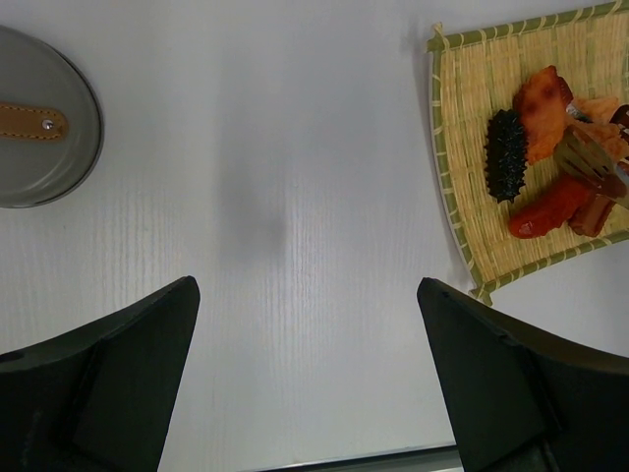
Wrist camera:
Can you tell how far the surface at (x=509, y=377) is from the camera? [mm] Approx. 84 mm.
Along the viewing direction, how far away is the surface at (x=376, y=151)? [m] Approx. 0.304 m.
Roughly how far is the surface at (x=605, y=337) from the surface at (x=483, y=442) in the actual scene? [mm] Approx. 388 mm.
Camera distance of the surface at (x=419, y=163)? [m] Approx. 0.314 m.
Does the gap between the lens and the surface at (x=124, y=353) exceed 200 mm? Nope.
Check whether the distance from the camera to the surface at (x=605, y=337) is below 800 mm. Yep.
